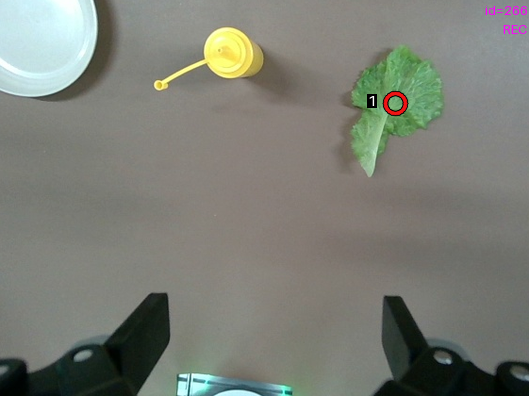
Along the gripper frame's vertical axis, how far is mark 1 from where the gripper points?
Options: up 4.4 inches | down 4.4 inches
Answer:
up 4.4 inches
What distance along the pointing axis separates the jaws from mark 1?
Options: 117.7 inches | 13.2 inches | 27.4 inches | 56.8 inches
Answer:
13.2 inches
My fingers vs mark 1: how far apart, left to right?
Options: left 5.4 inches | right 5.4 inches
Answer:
right 5.4 inches
